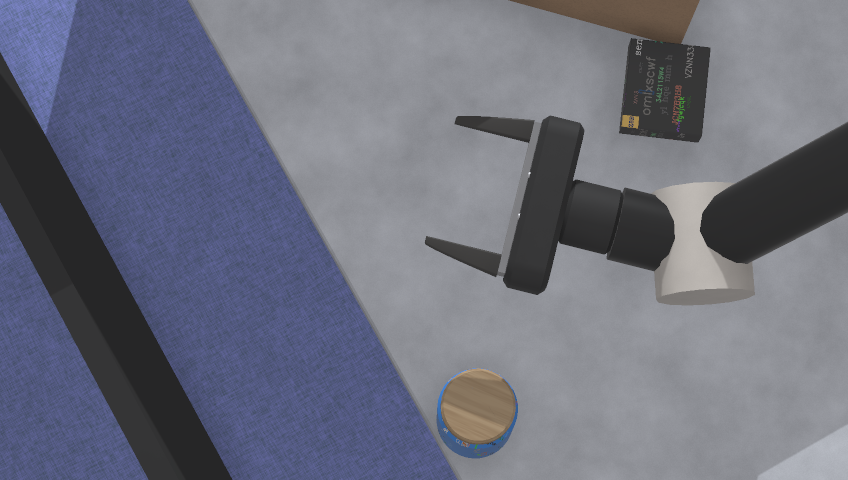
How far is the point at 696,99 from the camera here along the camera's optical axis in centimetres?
181.1

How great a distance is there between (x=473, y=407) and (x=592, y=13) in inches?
15.00

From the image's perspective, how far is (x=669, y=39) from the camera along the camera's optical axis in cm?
183.3

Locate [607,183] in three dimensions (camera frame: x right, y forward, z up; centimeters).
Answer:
(16.0, 182.3, 4.9)

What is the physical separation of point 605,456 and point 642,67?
33.9 centimetres

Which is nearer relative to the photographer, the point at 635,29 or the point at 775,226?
the point at 775,226

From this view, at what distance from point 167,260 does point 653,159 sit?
886 millimetres

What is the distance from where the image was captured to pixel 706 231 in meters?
1.616

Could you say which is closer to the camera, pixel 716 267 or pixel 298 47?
pixel 716 267

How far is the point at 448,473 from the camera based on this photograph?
249.3cm

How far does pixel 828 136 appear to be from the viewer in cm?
154.6

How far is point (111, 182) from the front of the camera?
2561 millimetres

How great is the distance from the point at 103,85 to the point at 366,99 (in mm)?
826

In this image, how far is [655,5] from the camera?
1756mm

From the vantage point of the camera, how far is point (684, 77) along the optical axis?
181.5 centimetres

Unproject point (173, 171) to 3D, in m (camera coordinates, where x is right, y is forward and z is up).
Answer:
(-0.308, 2.564, 0.084)

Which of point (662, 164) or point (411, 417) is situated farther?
point (411, 417)
